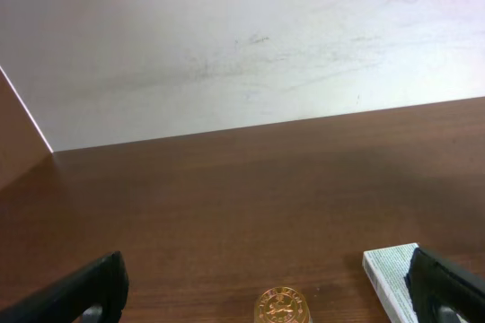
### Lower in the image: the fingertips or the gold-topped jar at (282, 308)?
the gold-topped jar at (282, 308)

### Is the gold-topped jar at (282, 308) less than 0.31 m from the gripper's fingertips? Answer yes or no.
yes

